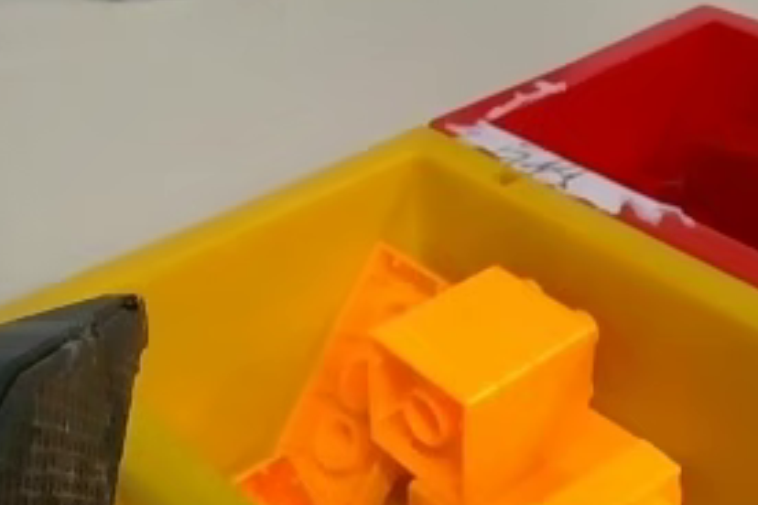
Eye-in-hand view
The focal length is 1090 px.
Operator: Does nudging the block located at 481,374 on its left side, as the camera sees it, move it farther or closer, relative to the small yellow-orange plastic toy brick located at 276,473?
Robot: Farther.
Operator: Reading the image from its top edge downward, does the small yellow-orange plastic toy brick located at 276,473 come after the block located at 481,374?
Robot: Yes.
